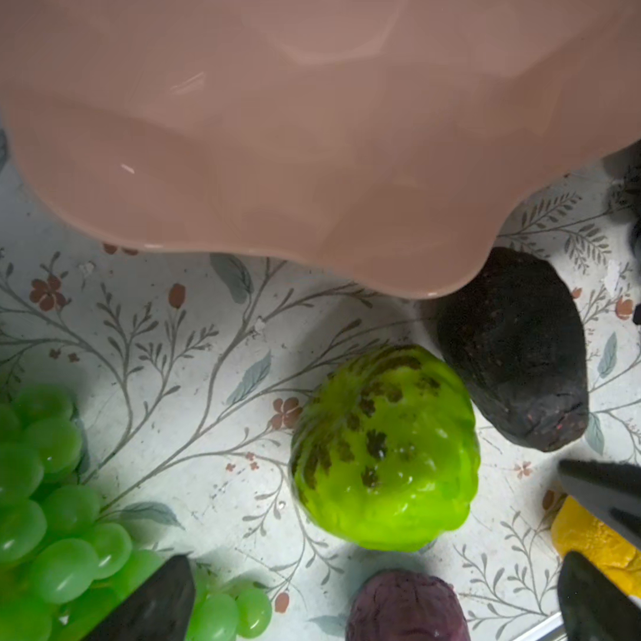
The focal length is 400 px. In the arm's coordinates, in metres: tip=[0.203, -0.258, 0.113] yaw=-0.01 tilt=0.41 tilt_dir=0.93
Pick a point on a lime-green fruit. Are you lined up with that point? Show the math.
Lime-green fruit: pixel (386, 448)
Spot straight below the gripper: (346, 502)
Gap right in the image ≈ 0.013 m
Gap up in the image ≈ 0.016 m
Image right, in the arm's axes = (cos(yaw), sin(yaw)) = (cos(-0.01), sin(-0.01)) = (1.000, -0.010)
Image up, in the arm's axes = (-sin(yaw), cos(yaw)) = (0.010, 1.000)
Move = gap right * image right + gap up * image up = 0.013 * (1.000, -0.010) + 0.016 * (0.010, 1.000) = (0.013, 0.016) m
Goal = tip + move = (0.203, -0.258) + (0.013, 0.016) = (0.216, -0.242) m
Distance to move = sqrt(0.013^2 + 0.016^2) = 0.021 m
Lined up (within 0.02 m)? 0.021 >= 0.02, so no
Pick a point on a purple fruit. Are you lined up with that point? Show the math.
Purple fruit: pixel (408, 639)
Spot straight below the gripper: (346, 502)
Gap right in the image ≈ 0.030 m
Gap up in the image ≈ -0.073 m
Image right, in the arm's axes = (cos(yaw), sin(yaw)) = (cos(-0.01), sin(-0.01)) = (1.000, -0.010)
Image up, in the arm's axes = (-sin(yaw), cos(yaw)) = (0.010, 1.000)
Move = gap right * image right + gap up * image up = 0.030 * (1.000, -0.010) + (-0.073) * (0.010, 1.000) = (0.029, -0.073) m
Goal = tip + move = (0.203, -0.258) + (0.029, -0.073) = (0.232, -0.331) m
Distance to move = sqrt(0.029^2 + (-0.073)^2) = 0.079 m
Lined up (within 0.02 m)? 0.079 >= 0.02, so no
